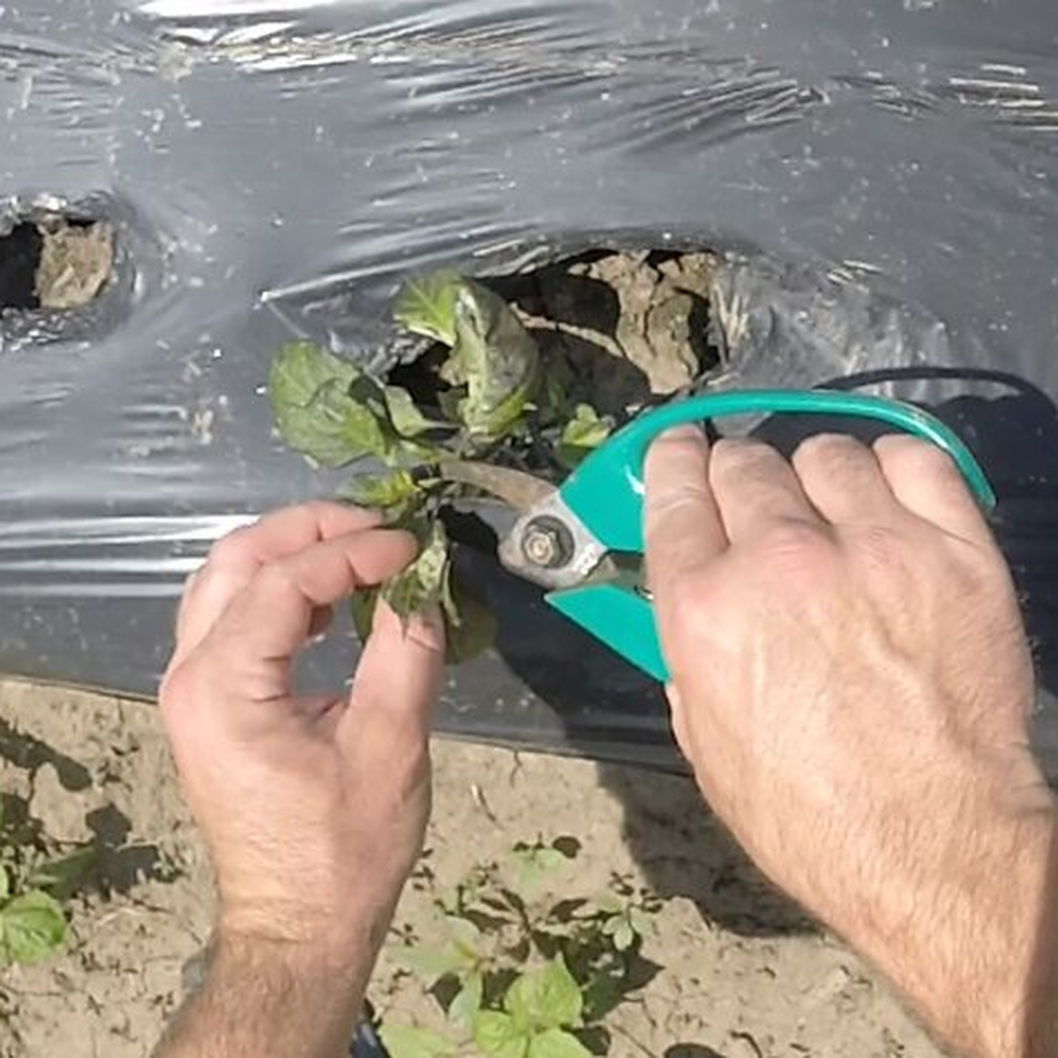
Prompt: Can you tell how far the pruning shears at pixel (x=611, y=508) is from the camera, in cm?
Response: approximately 70.4 centimetres

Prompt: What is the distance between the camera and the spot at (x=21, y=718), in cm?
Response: approximately 101.6 centimetres

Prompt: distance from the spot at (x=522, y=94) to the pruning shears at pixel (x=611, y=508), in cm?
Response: approximately 17.3 centimetres

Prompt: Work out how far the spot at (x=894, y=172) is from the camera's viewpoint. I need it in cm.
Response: approximately 75.0 centimetres

